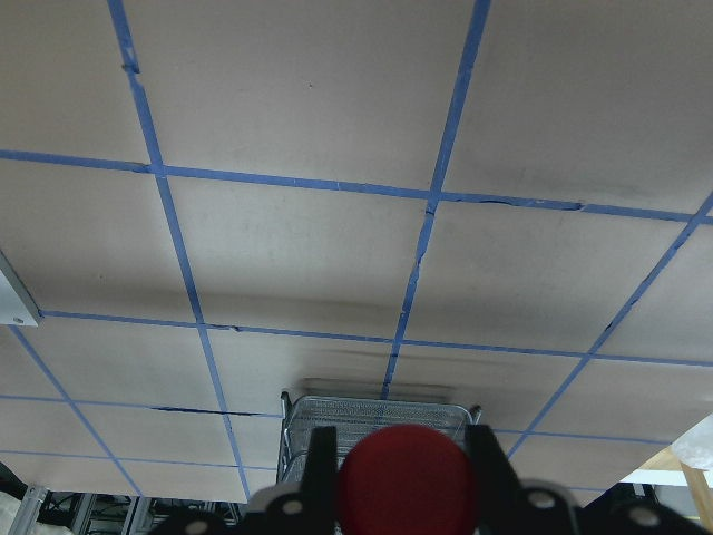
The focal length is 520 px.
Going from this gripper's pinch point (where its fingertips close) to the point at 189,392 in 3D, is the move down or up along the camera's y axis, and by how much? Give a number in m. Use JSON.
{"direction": "down", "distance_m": 0.123}

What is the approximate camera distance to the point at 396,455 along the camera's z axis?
136 mm

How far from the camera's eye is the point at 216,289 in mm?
568

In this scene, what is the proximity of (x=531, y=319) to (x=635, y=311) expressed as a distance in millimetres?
110

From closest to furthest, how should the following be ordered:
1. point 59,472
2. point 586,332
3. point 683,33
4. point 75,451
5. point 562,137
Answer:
point 683,33
point 562,137
point 586,332
point 75,451
point 59,472

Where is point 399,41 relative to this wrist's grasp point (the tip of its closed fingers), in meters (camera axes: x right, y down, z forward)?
(0.015, -0.212, 0.191)

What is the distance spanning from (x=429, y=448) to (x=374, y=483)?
0.02 m

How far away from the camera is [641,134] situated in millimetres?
399

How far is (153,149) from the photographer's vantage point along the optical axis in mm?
428

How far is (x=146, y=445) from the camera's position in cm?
91.9

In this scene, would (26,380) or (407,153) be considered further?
(26,380)

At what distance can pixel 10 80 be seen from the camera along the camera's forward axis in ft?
1.26

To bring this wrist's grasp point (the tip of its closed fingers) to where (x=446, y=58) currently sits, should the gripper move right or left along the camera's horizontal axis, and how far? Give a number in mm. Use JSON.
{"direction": "right", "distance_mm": 48}

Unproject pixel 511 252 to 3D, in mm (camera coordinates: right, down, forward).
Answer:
(149, -17, 505)

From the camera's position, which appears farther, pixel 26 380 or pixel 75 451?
pixel 75 451

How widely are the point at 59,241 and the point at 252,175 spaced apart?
0.740ft

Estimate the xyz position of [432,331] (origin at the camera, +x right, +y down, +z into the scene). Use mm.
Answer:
(87, 74, 614)

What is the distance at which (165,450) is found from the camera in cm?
93.4

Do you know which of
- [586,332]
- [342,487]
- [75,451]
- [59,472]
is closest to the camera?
[342,487]

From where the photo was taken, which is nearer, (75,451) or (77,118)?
(77,118)

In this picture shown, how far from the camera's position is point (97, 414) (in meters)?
0.83

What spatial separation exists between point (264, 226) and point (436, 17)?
24.2 cm

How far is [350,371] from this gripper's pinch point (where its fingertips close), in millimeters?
540

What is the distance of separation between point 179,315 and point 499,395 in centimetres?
44.2

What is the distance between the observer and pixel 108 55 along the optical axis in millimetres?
366

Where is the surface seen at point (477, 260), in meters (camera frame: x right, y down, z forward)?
(0.117, -0.009, 0.515)

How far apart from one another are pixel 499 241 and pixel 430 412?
335 millimetres
